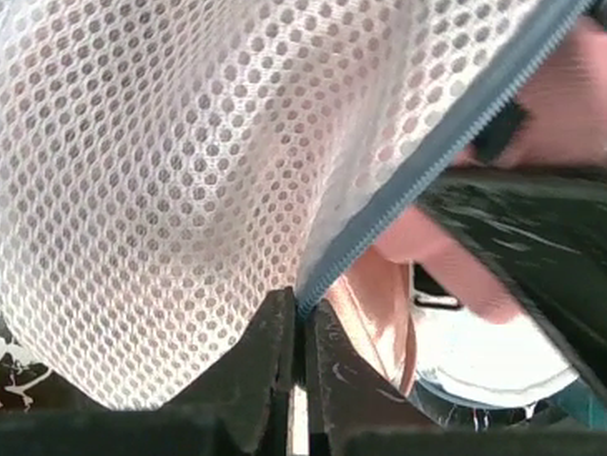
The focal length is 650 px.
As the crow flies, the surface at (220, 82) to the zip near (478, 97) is 0.055 meters.
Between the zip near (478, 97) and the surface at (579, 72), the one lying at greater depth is the surface at (579, 72).
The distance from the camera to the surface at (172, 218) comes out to 0.150 meters.
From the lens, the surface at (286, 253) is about 0.142 meters away.
